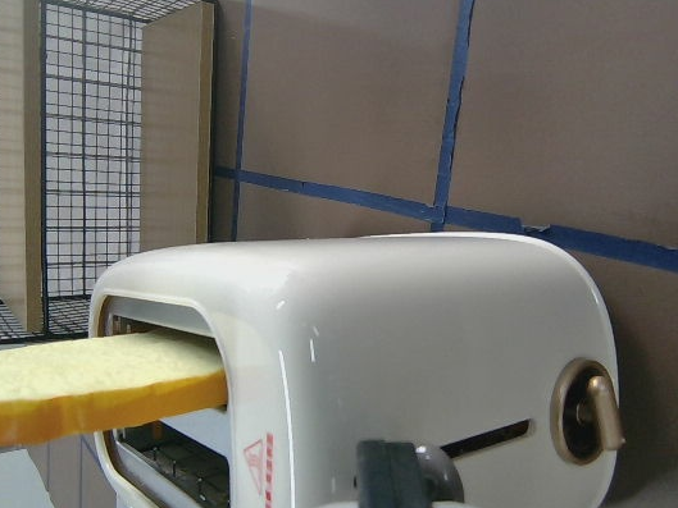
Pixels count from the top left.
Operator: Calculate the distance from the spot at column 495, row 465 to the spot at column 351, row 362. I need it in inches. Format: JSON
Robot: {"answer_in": 2.7}
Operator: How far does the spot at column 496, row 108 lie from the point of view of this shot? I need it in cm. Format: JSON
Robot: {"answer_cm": 30.5}
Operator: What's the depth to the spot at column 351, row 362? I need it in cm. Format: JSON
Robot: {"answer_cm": 17.4}
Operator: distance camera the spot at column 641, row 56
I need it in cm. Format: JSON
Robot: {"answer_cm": 24.7}
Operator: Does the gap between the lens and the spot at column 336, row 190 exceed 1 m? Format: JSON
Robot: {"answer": false}
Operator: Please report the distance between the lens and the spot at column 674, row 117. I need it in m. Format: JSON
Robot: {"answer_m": 0.237}
